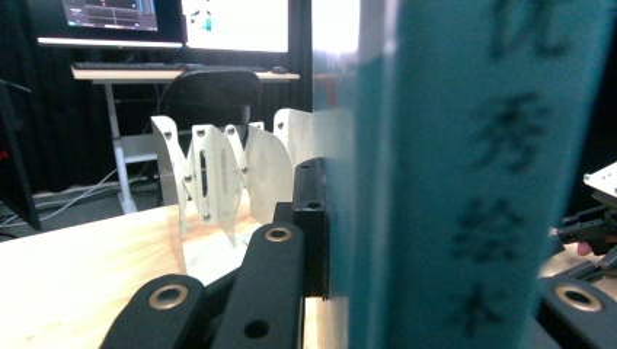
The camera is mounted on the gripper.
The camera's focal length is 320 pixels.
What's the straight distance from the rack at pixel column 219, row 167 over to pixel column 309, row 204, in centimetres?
Looks like 32.1 centimetres.
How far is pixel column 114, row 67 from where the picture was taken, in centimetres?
I'd say 135.1 centimetres.
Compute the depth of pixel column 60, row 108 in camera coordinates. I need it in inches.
64.0 inches.
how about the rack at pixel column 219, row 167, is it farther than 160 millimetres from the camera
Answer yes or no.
yes
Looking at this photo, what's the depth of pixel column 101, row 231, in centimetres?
That's 43.5 centimetres.
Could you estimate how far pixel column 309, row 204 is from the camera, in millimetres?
Pixel column 309, row 204 sits about 95 millimetres away.
